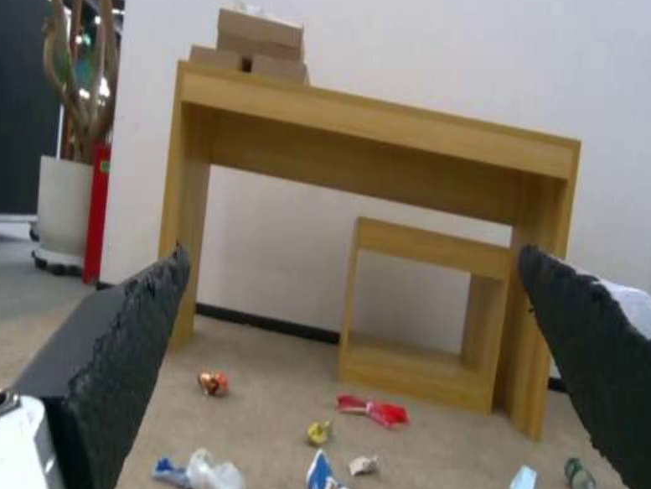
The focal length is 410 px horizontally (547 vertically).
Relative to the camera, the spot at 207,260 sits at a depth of 6.5 feet.
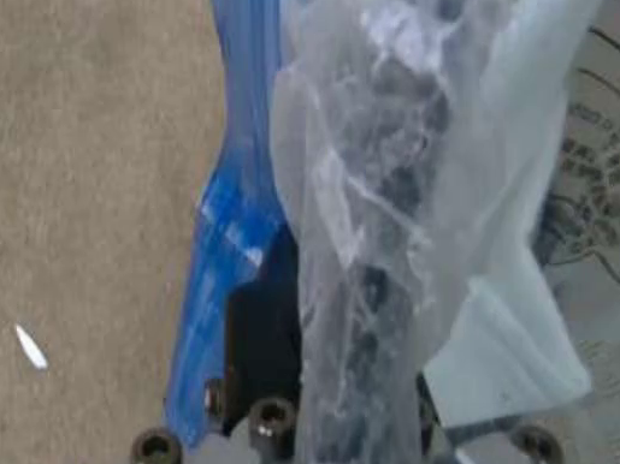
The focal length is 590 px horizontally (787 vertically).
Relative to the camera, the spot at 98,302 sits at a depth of 1.4 feet.
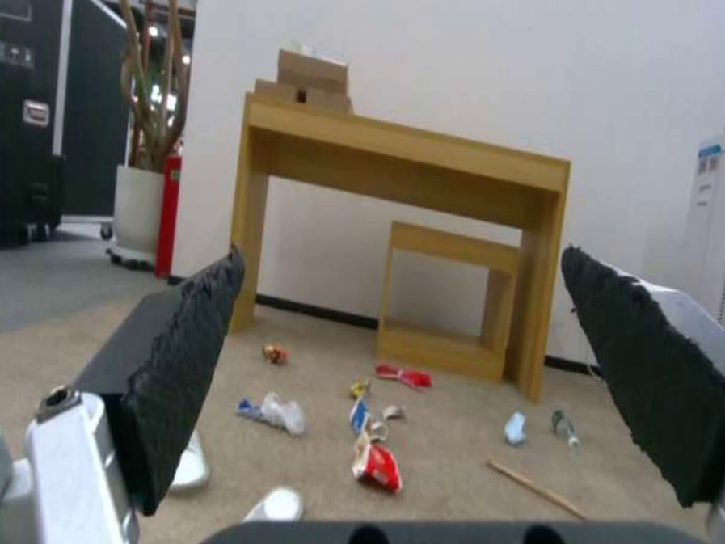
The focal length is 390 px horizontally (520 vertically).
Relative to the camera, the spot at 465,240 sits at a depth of 5.7 feet.
